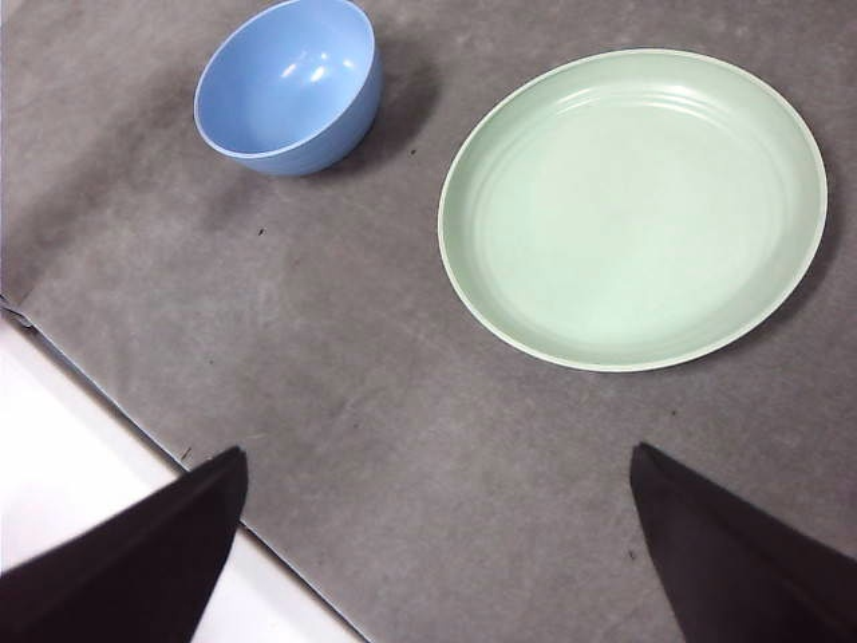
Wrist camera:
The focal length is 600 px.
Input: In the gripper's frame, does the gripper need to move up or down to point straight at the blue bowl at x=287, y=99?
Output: up
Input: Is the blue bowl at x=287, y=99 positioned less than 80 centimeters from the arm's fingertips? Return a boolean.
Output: True
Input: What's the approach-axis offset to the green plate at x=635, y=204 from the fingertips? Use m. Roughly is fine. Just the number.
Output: 0.24
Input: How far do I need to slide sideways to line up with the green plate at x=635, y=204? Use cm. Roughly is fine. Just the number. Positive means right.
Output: +11
